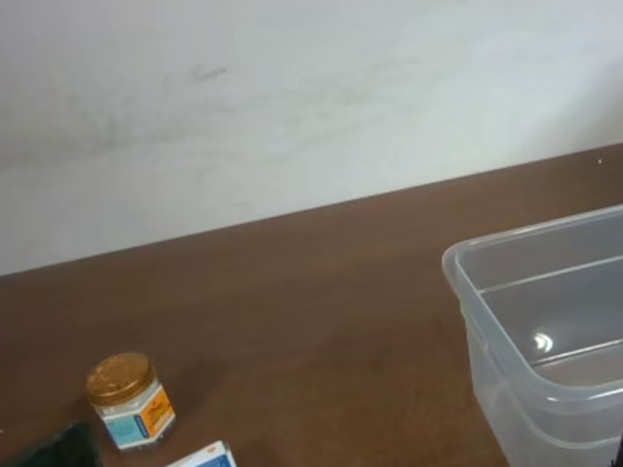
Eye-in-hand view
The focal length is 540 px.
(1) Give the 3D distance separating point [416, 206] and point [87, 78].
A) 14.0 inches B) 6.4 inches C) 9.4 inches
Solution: A
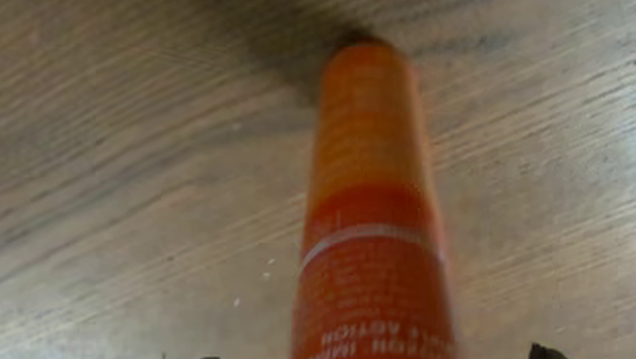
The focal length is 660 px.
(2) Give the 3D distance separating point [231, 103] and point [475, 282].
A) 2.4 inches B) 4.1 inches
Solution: B
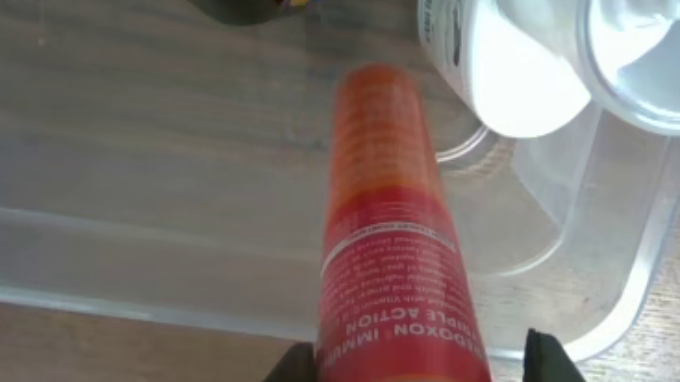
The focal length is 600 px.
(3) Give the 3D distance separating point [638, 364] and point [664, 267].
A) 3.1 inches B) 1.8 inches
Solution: B
